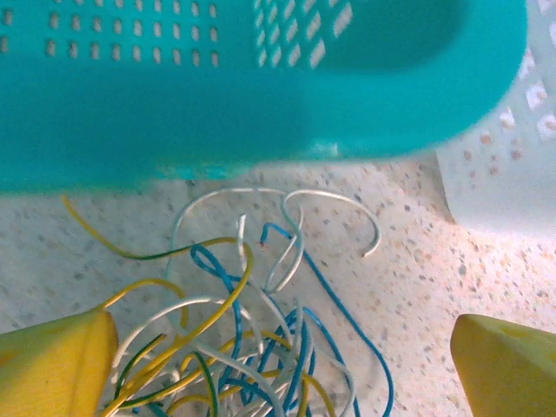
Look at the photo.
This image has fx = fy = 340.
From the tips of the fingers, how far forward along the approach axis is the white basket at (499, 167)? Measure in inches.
about 1.9 inches

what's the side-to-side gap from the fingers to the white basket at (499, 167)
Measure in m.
right: 0.077 meters

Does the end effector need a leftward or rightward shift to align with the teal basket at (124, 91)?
left

